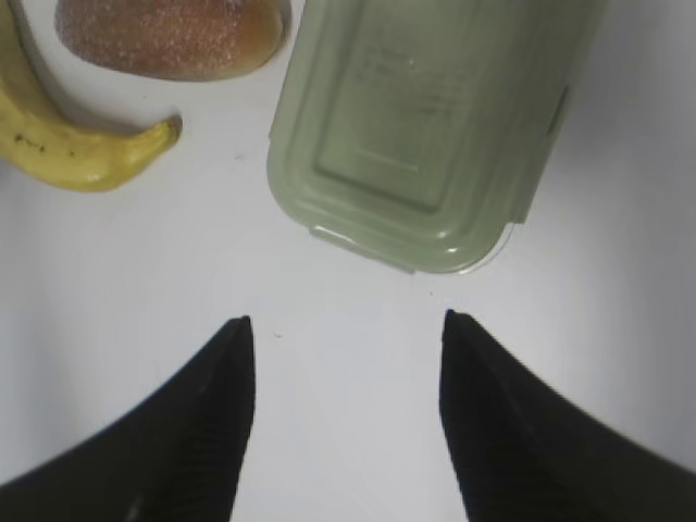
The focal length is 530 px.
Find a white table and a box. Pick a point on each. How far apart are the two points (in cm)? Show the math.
White table: at (131, 283), depth ≈ 32.9 cm
Box: at (434, 131), depth ≈ 20.2 cm
Offset in the image plane ≈ 18.0 cm
Depth offset = 32.9 − 20.2 = 12.7 cm
Total distance = √(offset in the image plane² + depth offset²) = √(18.0² + 12.7²) = 22.0 cm
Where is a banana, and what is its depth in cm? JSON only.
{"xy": [76, 147], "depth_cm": 29.4}
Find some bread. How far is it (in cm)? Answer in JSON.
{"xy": [174, 37], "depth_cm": 24.1}
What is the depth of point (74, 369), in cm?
35.1
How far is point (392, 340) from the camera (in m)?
0.278
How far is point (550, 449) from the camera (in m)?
0.070
